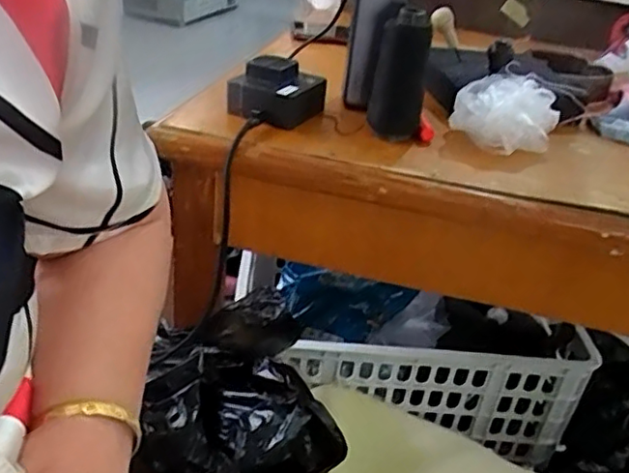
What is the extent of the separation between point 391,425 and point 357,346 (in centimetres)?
12.4

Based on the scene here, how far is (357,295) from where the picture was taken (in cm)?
86.2

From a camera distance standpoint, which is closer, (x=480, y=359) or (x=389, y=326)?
(x=480, y=359)

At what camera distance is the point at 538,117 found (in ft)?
1.896

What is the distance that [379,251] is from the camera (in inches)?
22.49

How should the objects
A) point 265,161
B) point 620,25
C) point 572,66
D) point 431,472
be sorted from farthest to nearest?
point 620,25
point 572,66
point 431,472
point 265,161

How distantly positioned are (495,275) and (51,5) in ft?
1.440

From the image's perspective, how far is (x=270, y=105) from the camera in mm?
565

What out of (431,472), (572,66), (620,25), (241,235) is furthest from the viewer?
(620,25)

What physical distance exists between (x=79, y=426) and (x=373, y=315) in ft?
1.892

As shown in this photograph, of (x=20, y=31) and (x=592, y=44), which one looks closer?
(x=20, y=31)

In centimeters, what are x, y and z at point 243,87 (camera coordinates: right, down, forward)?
(-6.6, -14.0, 57.8)

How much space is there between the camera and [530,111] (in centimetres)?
57.8

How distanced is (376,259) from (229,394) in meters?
0.189

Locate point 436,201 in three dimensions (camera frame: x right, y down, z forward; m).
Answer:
(0.102, -0.029, 0.516)

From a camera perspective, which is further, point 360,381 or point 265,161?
point 360,381

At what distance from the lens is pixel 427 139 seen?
0.571m

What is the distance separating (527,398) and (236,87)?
0.574 metres

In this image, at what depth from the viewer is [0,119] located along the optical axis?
0.202m

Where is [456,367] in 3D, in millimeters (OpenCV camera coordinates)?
(187, 172, 811)

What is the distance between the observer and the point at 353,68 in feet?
2.031

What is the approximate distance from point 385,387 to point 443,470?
0.416ft

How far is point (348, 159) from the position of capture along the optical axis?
531mm
